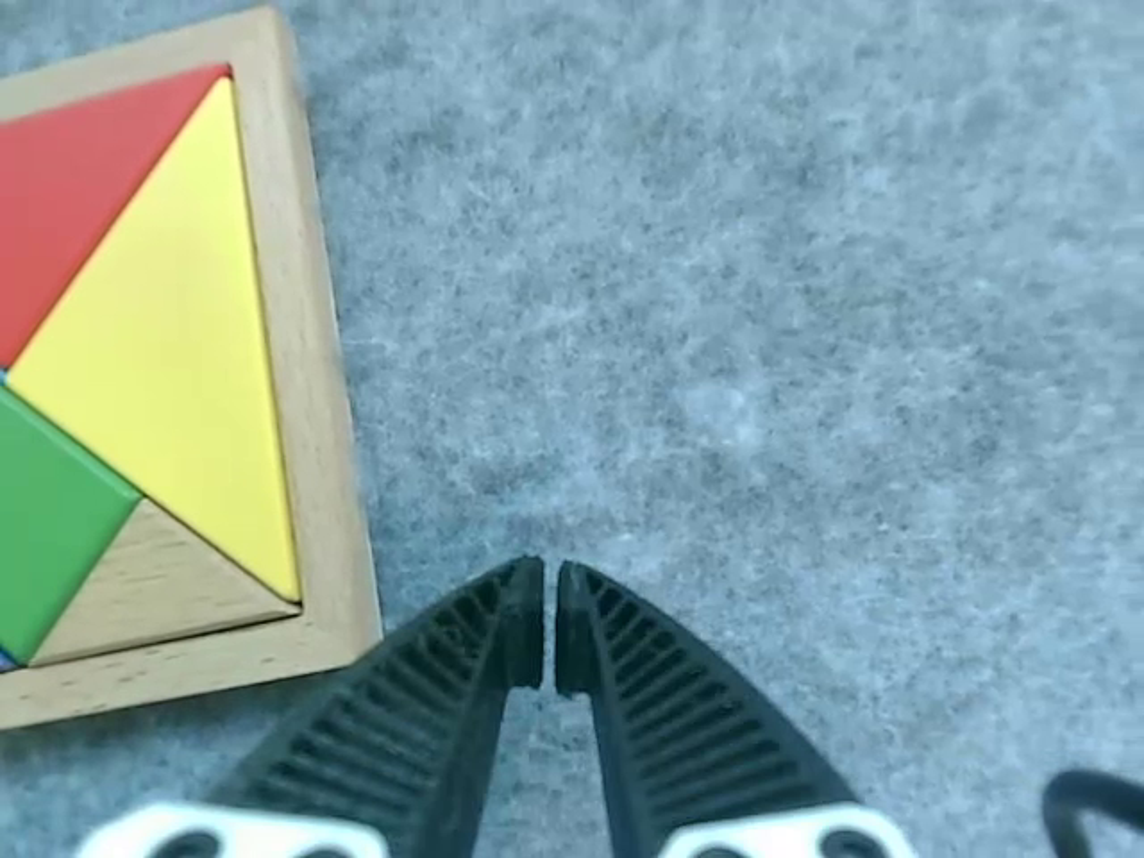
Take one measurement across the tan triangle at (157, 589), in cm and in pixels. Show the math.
Physical size ≈ 2.3 cm
Edges: (140, 503), (167, 638)
Size in the image = √((167 - 140)² + (638 - 503)²) = 138 px
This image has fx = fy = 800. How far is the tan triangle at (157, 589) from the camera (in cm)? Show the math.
Distance = focal length · physical size / size in the image = 800 · 2.3 / 138 = 13.3 cm
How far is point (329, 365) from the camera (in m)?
0.143
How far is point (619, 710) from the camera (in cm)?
9.4
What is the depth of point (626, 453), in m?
0.140
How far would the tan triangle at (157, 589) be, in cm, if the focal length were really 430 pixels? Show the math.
Distance = focal length · physical size / size in the image = 430 · 2.3 / 138 = 7.2 cm
